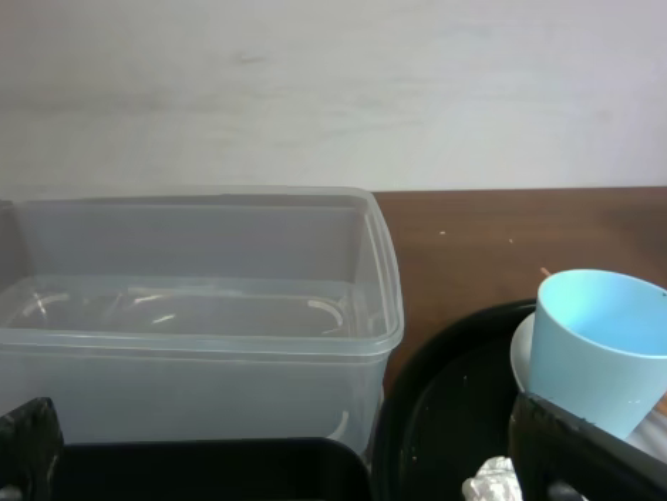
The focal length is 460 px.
Distance from the fingertips to the blue cup at (620, 333): 10.7 inches.
